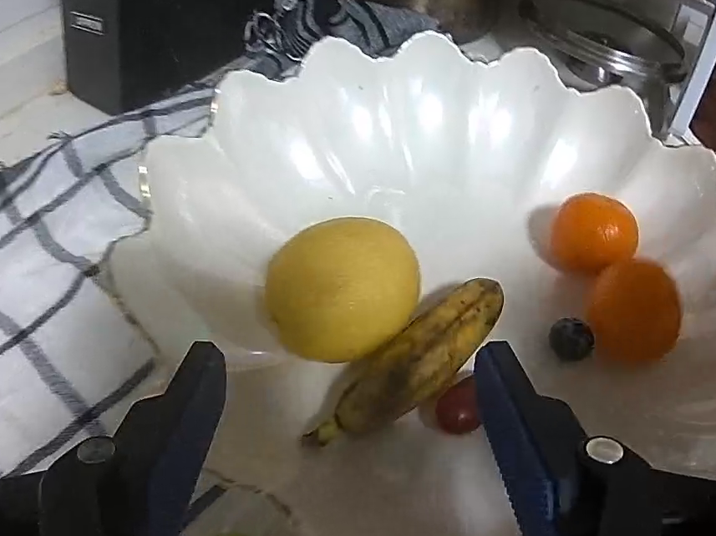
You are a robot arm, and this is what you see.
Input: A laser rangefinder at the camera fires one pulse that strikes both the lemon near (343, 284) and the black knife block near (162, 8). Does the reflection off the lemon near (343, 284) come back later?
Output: No
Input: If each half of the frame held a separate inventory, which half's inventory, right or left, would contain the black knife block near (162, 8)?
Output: Left
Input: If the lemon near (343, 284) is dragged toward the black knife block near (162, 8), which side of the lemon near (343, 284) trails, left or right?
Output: Right
